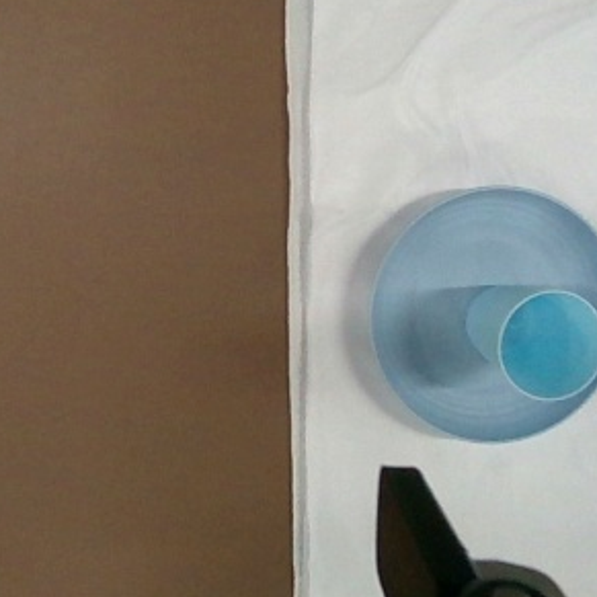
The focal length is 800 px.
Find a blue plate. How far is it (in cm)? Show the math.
Location: (495, 234)
Edges: (496, 187), (496, 440)
Span in pixels = 440 − 187 = 253 px
Physical span ≈ 19.7 cm
Distance = focal length × physical span / span in pixels = 800 × 19.7 / 253 = 62.3 cm
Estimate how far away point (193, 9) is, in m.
0.607
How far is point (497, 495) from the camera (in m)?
0.634
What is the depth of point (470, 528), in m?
0.634
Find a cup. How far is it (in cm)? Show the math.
Location: (544, 335)
Edges: (530, 397), (540, 290)
Span in pixels = √((540 − 530)² + (397 − 290)²) = 107 px
Physical span ≈ 7.8 cm
Distance = focal length × physical span / span in pixels = 800 × 7.8 / 107 = 58.3 cm
